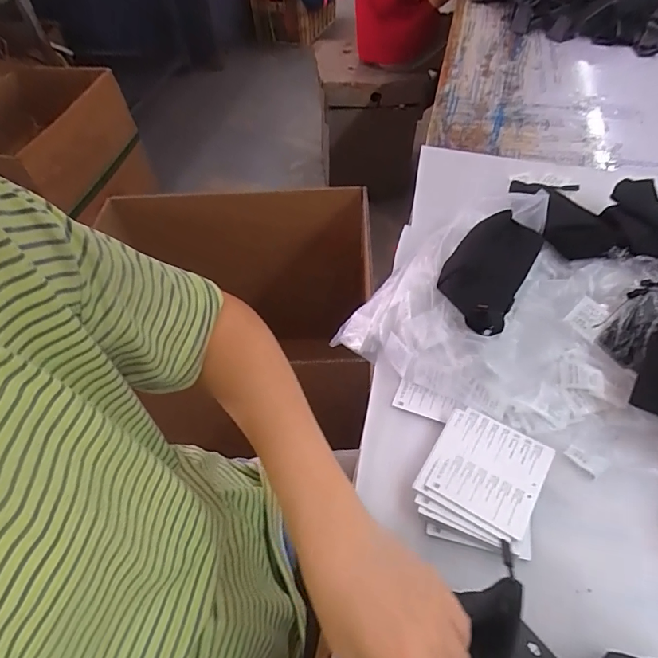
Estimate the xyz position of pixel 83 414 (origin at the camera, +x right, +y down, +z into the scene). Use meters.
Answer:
(-0.138, 0.048, 0.256)

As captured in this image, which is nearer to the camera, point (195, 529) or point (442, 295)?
point (195, 529)

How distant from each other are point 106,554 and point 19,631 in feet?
0.16

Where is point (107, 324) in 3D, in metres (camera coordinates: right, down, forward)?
(-0.134, -0.003, 0.278)

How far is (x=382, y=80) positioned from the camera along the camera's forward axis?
66.38 inches

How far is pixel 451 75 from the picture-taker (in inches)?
40.24

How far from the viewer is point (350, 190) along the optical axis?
3.455 feet

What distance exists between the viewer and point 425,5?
1455mm

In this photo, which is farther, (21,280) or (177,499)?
(177,499)

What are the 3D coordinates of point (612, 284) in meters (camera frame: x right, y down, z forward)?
(0.340, -0.053, 0.548)

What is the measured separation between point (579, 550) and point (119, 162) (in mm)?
1706

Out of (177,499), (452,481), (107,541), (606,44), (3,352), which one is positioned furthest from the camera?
(606,44)

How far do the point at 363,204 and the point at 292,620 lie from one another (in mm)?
869

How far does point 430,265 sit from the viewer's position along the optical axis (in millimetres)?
561

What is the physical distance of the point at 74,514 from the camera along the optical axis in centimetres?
23.7

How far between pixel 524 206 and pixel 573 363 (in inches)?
8.72

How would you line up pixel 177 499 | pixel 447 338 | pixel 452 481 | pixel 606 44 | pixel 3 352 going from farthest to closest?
pixel 606 44, pixel 447 338, pixel 452 481, pixel 177 499, pixel 3 352

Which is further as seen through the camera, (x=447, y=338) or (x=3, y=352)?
(x=447, y=338)

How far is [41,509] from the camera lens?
21.9cm

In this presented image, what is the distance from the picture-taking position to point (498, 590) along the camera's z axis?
0.32 metres

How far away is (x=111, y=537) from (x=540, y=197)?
589mm

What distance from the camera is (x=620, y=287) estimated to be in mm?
541

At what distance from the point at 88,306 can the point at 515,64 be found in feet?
3.79
